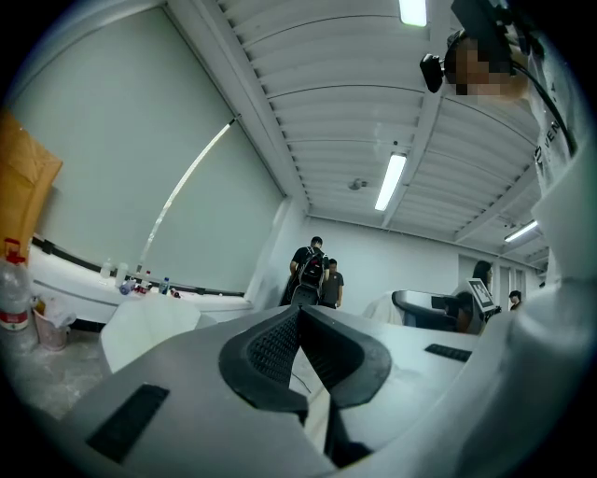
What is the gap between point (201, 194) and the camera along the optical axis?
4.580 feet

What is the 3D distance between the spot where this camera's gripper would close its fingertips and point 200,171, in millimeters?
1796

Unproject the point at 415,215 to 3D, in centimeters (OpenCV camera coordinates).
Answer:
(265.7, -49.2, 267.5)

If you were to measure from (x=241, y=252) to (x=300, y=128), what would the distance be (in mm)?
2163

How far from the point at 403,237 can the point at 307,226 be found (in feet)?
8.61

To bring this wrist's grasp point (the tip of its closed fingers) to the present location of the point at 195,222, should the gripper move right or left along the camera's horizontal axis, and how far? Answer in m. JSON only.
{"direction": "left", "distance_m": 1.181}

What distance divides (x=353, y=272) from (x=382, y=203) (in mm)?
1756

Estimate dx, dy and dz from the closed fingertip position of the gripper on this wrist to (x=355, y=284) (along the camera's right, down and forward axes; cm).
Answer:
(133.9, 107.5, 301.7)

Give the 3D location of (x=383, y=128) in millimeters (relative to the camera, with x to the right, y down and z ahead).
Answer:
(1102, -1411, 1407)

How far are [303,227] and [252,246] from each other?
182.3cm

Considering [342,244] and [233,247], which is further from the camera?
[342,244]

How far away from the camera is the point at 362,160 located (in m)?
2.02

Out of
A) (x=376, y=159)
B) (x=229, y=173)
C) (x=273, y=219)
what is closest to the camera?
(x=229, y=173)

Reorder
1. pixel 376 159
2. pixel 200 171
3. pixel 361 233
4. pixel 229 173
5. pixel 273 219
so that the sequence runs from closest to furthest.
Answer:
pixel 200 171
pixel 229 173
pixel 376 159
pixel 273 219
pixel 361 233

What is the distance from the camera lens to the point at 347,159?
2114mm

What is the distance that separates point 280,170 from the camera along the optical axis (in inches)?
97.53

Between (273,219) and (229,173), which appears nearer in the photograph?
(229,173)

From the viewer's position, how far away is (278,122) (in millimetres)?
1818

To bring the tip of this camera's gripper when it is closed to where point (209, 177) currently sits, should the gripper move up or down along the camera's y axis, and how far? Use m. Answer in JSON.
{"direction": "up", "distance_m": 0.747}

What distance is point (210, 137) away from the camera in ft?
4.17

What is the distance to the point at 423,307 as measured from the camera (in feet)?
0.47

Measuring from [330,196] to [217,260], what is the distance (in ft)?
8.86

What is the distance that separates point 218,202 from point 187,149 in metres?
0.72

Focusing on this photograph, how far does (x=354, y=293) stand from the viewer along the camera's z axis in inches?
120.53

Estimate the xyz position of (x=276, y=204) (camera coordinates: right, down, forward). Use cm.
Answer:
(-47.2, -67.2, 291.5)

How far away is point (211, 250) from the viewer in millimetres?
1668

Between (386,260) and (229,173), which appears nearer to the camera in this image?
(229,173)
